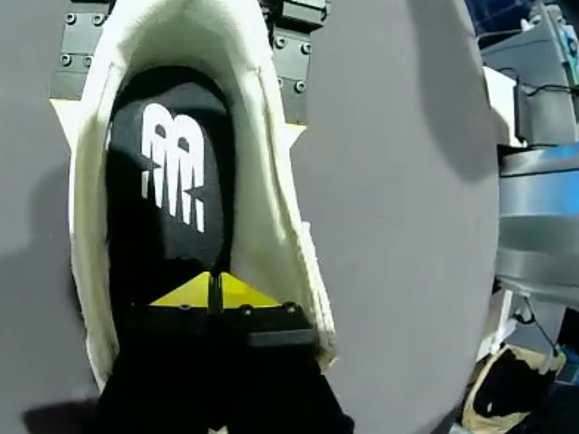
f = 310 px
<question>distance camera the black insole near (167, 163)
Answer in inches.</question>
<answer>5.2 inches</answer>
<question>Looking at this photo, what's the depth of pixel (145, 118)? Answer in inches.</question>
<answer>5.0 inches</answer>
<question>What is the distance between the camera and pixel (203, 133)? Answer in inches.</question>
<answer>5.5 inches</answer>
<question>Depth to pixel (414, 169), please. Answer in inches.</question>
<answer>9.8 inches</answer>
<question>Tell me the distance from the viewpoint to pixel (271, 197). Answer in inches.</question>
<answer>4.2 inches</answer>
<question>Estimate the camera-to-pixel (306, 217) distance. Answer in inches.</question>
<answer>8.2 inches</answer>
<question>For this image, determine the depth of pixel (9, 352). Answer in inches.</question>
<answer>5.2 inches</answer>
